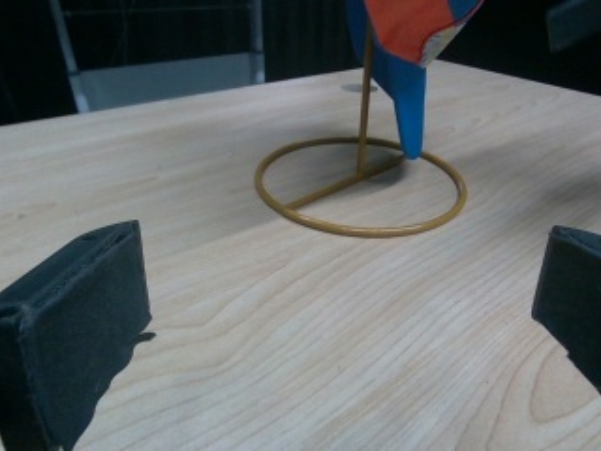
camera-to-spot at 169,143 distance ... 0.376 m
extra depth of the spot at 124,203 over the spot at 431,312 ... 0.084 m
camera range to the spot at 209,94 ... 0.510 m
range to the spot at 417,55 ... 0.241 m
